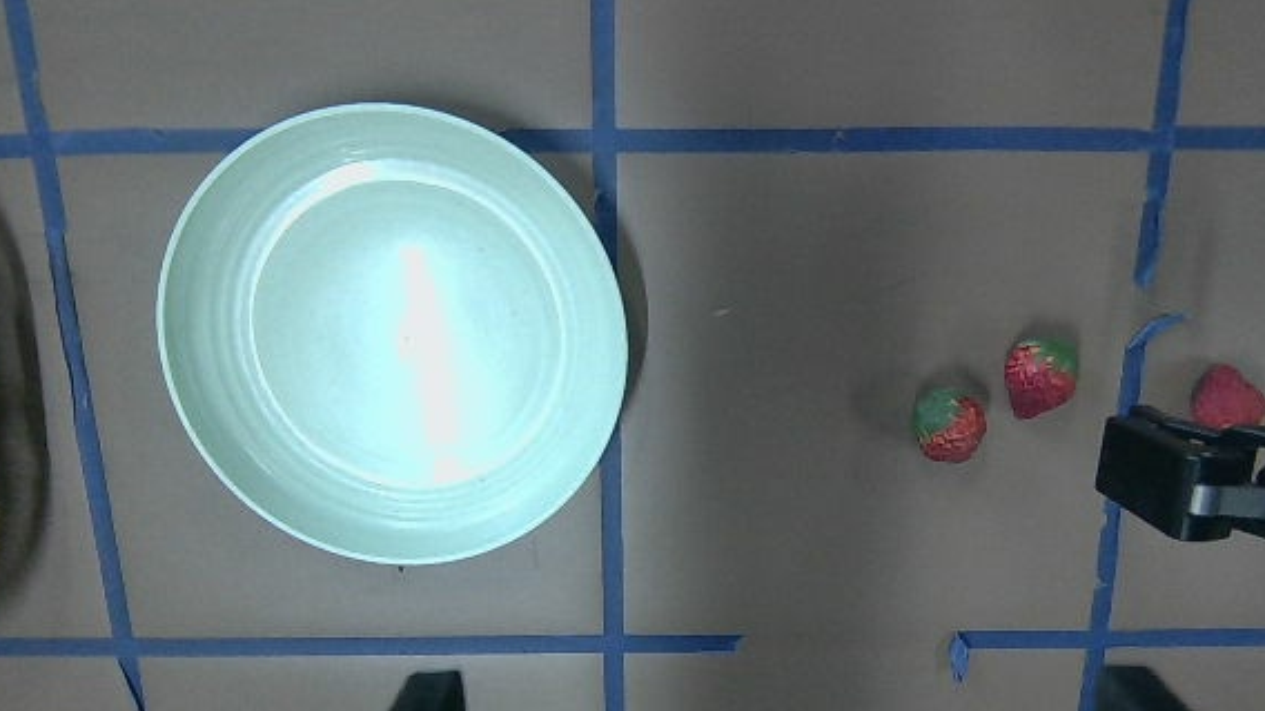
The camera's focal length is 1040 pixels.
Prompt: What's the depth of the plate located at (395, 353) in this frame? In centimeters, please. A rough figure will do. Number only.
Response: 46

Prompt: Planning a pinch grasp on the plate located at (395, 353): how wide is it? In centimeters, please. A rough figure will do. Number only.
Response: 20

